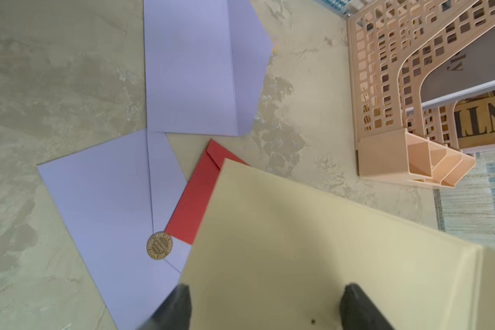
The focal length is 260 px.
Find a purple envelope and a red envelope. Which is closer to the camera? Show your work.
Purple envelope: pixel (209, 45), depth ≈ 32.4 cm
Red envelope: pixel (183, 224), depth ≈ 27.1 cm
Depths: 27.1 < 32.4
Closer to the camera: red envelope
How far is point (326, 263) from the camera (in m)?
0.099
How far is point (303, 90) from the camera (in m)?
0.419
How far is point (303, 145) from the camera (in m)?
0.399
